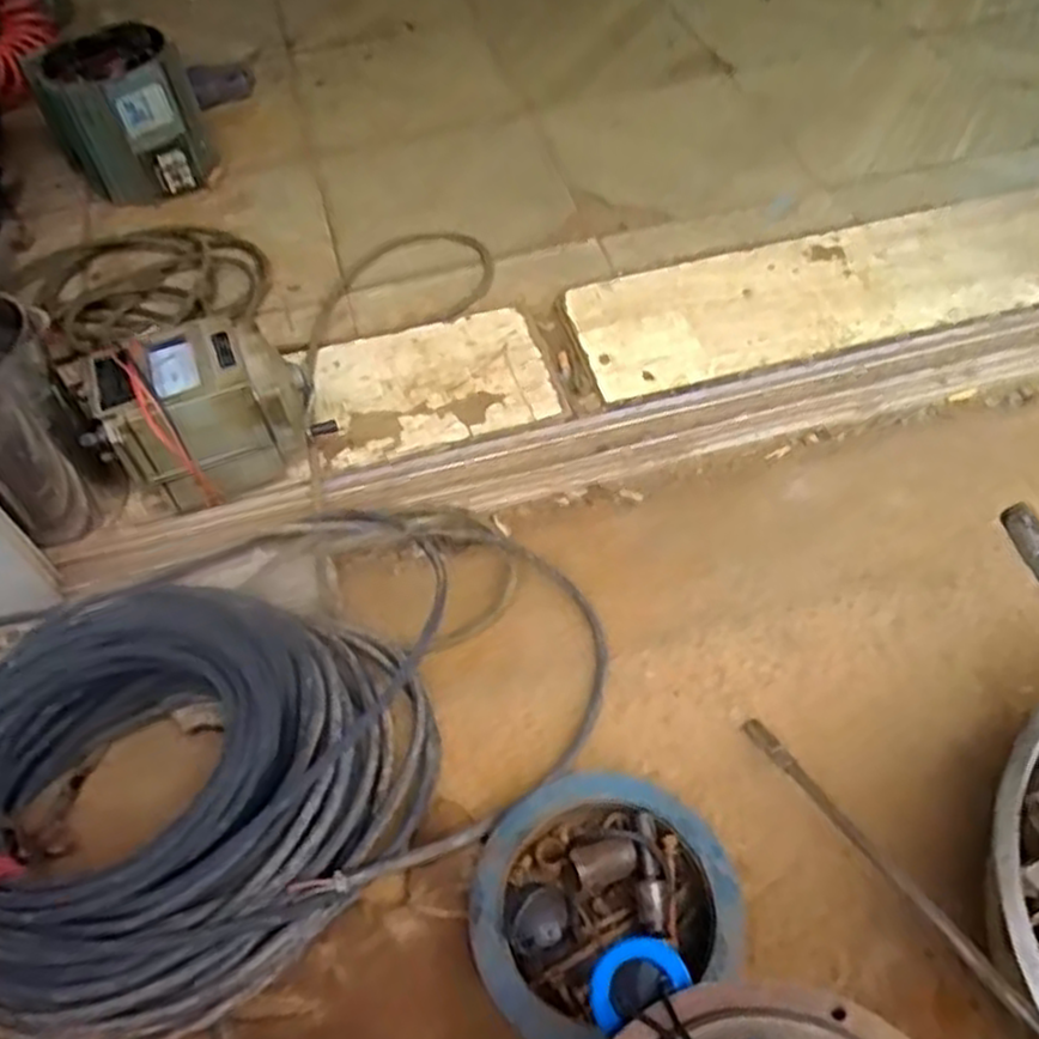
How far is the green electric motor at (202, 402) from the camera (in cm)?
83.5
